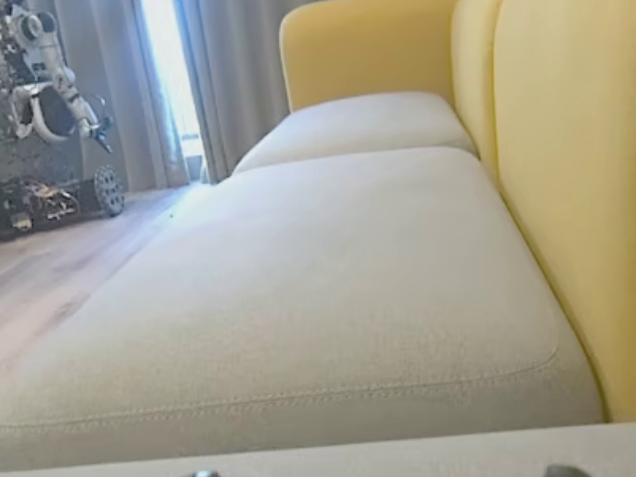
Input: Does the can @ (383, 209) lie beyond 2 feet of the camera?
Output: There isn't a can in this view.
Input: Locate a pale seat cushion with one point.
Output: (308, 322)
